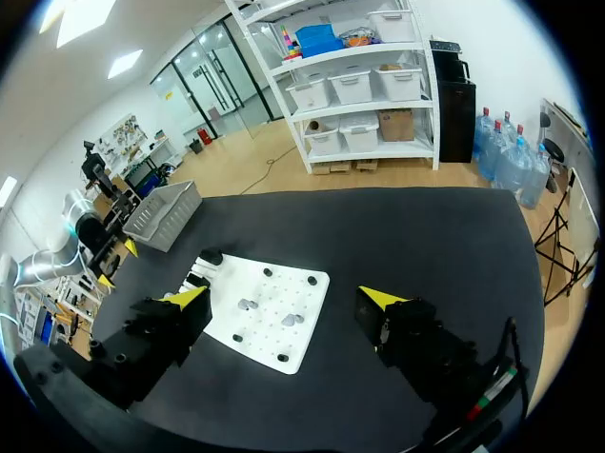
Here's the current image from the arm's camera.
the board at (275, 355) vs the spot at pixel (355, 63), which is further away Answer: Farther: the spot at pixel (355, 63)
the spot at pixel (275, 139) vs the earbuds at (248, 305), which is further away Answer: Farther: the spot at pixel (275, 139)
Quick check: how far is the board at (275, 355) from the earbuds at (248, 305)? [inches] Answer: About 3.4 in apart.
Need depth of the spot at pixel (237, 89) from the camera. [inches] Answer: It's about 115.6 in away.
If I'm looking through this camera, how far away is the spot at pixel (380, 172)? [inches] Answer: The spot at pixel (380, 172) sits about 61.0 in away.
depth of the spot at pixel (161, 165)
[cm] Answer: Roughly 351.8 cm from the viewpoint.
